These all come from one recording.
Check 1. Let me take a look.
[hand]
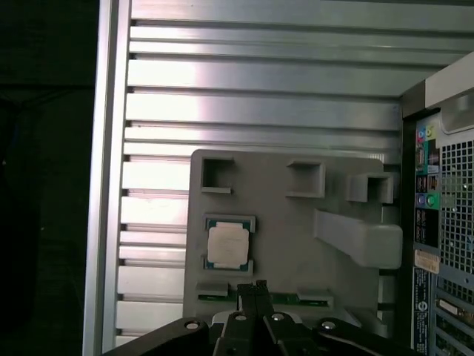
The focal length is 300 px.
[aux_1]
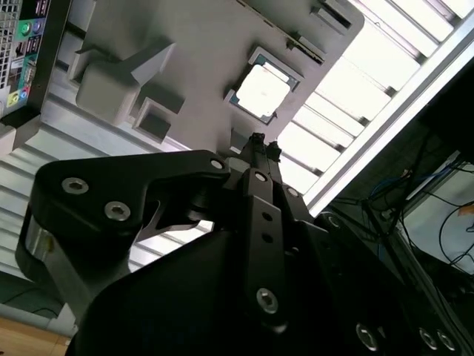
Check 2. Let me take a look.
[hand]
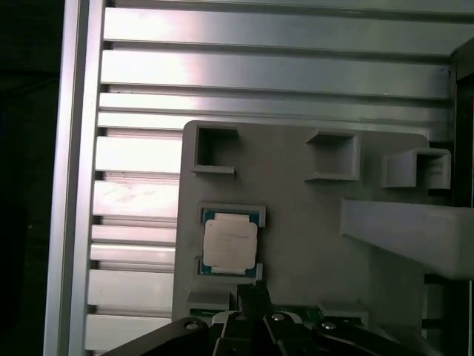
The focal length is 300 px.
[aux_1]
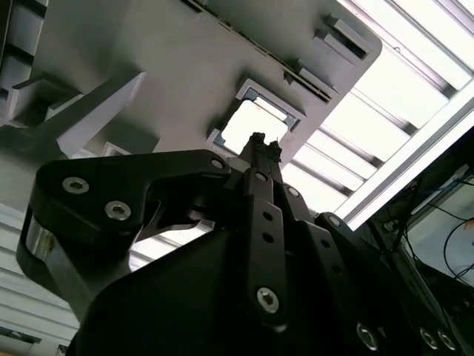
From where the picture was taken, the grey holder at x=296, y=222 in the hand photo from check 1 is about three hundred twenty-nine millimetres away.
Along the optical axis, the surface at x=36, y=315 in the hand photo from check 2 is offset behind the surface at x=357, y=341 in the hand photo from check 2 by one thousand three millimetres.
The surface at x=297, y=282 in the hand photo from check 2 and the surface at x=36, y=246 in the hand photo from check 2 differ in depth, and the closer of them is the surface at x=297, y=282 in the hand photo from check 2.
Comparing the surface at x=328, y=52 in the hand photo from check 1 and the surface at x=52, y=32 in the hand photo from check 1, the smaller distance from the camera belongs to the surface at x=328, y=52 in the hand photo from check 1.
